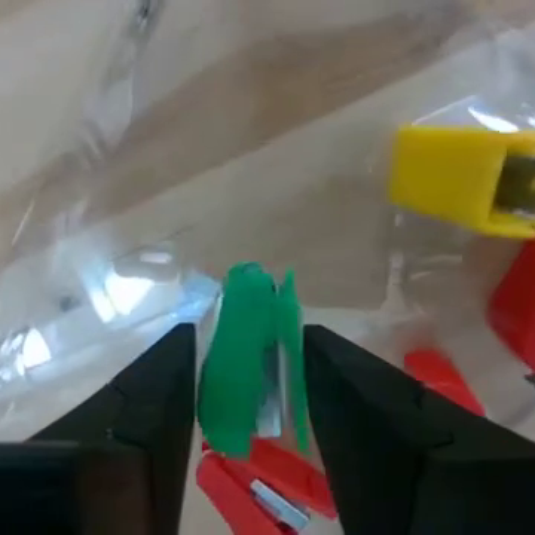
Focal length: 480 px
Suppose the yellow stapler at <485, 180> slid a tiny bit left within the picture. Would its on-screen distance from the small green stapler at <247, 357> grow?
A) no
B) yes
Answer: A
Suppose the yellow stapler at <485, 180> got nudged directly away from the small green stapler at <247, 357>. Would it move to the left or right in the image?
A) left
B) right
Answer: B
